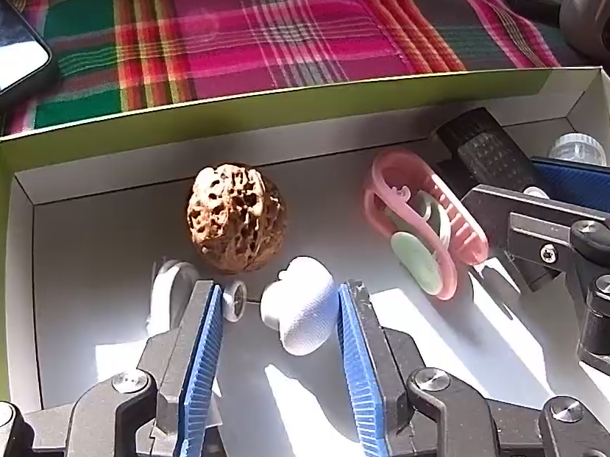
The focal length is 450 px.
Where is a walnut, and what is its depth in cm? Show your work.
Pixel: (235, 207)
Endpoints: (236, 165), (236, 272)
Size in the image = 272 − 165 = 107 px
Physical size ≈ 2.9 cm
Distance from the camera = focal length × physical size ÷ size in the image = 450 × 2.9 ÷ 107 = 12.2 cm
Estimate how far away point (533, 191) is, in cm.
13.7
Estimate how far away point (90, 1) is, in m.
0.21
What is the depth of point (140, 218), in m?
0.14
